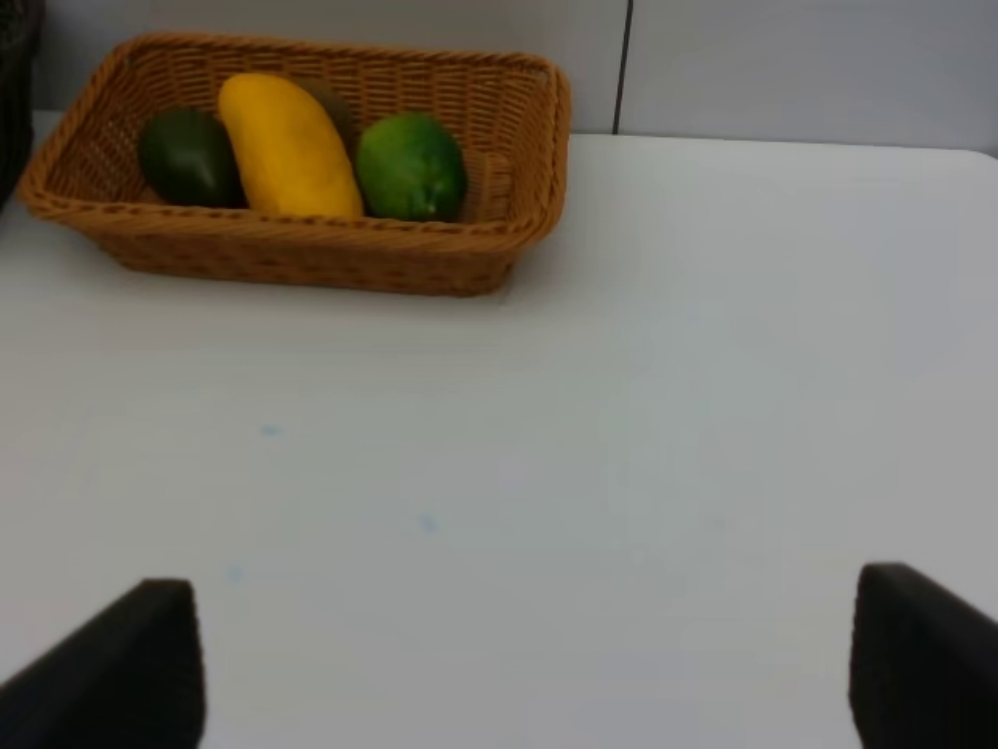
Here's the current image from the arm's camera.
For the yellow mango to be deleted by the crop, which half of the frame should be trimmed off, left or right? left
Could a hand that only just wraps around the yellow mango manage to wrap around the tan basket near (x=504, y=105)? no
